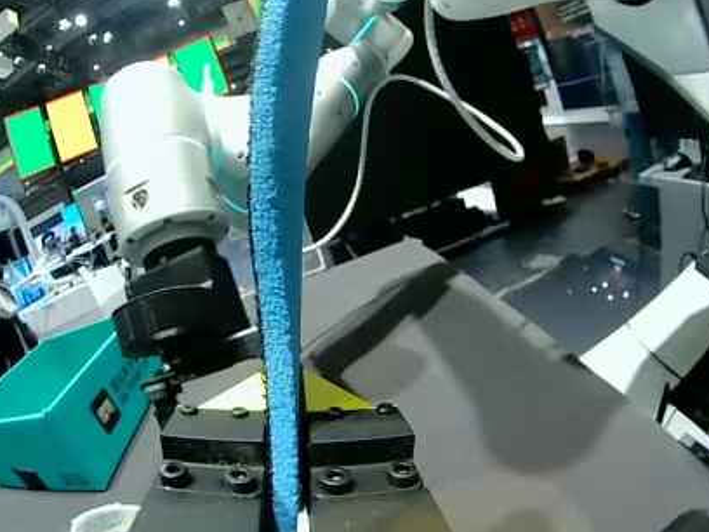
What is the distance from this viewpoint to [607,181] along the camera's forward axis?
2.806 m

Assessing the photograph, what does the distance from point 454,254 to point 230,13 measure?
6197 millimetres

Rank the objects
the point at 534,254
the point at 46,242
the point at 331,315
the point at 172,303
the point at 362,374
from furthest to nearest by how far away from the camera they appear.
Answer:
the point at 46,242, the point at 534,254, the point at 331,315, the point at 362,374, the point at 172,303

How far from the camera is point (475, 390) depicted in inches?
15.50

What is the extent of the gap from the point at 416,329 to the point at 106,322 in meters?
0.605

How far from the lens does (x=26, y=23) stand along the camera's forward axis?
302.5cm

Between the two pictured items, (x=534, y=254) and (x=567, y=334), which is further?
(x=534, y=254)

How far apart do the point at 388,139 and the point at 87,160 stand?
246.90 inches

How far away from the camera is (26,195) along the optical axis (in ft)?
15.423

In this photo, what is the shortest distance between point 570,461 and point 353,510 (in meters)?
0.300

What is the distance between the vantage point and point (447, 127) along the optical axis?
7.169ft

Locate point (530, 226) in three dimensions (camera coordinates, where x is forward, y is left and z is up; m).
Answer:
(2.642, -1.391, 0.277)

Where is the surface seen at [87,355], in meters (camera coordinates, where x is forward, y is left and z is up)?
(0.643, 0.578, -0.215)

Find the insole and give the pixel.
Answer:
(278, 207)

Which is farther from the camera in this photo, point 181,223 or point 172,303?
point 181,223

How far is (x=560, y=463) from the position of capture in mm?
258

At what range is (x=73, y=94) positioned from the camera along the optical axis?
16.483 ft

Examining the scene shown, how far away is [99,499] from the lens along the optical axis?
0.328 metres
